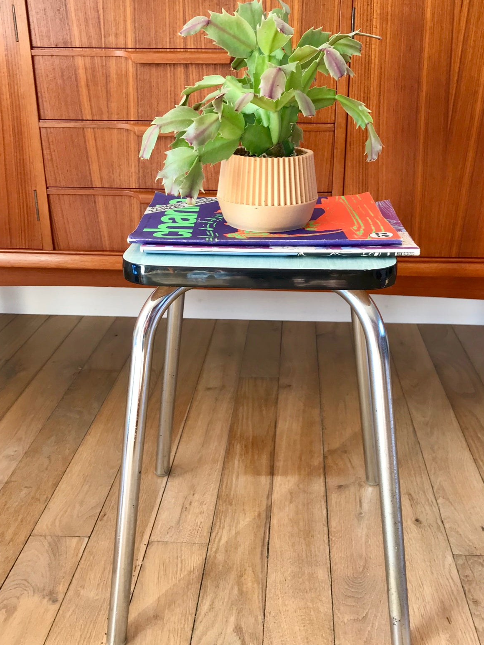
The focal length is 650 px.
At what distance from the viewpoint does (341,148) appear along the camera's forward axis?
1191 millimetres

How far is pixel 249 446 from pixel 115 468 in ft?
0.82

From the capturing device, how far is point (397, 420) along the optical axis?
4.29ft

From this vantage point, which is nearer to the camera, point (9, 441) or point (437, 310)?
point (9, 441)

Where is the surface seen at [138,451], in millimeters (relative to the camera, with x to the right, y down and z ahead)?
(-119, 147, 754)

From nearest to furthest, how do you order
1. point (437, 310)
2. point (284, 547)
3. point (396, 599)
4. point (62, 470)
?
1. point (396, 599)
2. point (284, 547)
3. point (62, 470)
4. point (437, 310)

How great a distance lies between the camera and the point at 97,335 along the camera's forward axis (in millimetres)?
1715

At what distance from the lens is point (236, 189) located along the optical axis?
783 millimetres

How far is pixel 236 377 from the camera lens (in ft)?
4.88

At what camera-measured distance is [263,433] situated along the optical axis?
1.27 meters

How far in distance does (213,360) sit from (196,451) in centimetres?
39

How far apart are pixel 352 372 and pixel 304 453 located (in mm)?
352

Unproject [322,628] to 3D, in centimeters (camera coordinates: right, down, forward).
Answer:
(10, 39, 83)

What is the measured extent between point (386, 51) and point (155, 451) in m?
0.82

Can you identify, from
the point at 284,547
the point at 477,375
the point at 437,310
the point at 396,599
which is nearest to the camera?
the point at 396,599

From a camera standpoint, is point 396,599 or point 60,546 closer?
point 396,599

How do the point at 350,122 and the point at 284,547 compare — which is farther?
the point at 350,122

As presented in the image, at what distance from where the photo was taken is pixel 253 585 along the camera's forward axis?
90 cm

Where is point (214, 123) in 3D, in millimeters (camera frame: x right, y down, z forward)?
(-30, -216, 708)

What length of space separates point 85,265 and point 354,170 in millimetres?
548

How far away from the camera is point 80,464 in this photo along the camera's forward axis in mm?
1176

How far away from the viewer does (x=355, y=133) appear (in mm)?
1182

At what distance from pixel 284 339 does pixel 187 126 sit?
99 centimetres
